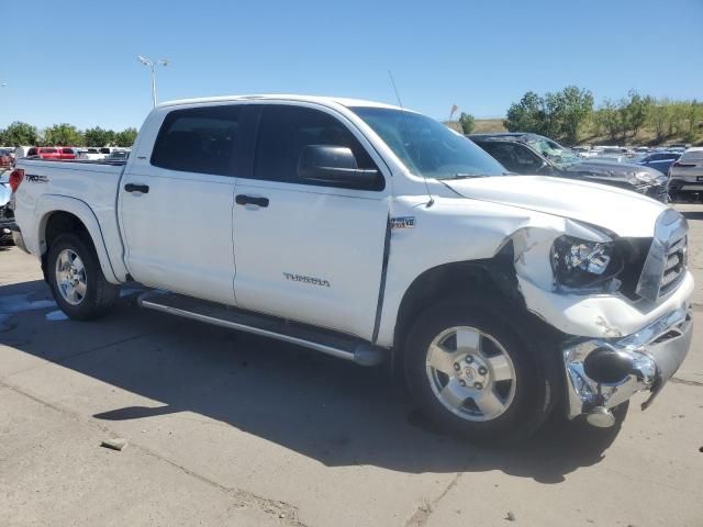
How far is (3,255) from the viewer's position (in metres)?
9.75

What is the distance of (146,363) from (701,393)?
404cm

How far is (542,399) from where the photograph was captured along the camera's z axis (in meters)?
3.12

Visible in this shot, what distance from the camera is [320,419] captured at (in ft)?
12.4

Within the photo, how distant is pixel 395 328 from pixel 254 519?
1.35m

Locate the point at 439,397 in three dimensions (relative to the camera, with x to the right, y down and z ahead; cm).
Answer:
(51, 78, 349)

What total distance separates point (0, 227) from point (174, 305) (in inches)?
251

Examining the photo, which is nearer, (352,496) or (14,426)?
(352,496)

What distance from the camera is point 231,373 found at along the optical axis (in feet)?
14.9

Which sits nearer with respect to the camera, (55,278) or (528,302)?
(528,302)

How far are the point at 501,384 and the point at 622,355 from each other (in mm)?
662

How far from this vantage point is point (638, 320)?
3.06 m

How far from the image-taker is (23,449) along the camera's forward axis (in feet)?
11.1

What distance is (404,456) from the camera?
3.35m

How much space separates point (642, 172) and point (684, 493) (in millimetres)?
11054

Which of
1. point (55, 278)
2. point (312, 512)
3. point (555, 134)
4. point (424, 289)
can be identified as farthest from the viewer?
point (555, 134)

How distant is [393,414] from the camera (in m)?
3.88

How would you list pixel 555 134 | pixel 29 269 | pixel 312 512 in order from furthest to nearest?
1. pixel 555 134
2. pixel 29 269
3. pixel 312 512

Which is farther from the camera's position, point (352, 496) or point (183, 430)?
point (183, 430)

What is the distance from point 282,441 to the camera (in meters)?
3.50

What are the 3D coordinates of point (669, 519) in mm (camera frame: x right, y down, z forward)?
(1459, 1177, 2770)

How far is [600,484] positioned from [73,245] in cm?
471

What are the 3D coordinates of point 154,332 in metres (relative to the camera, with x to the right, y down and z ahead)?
(-1.79, 0.62, 5.48)
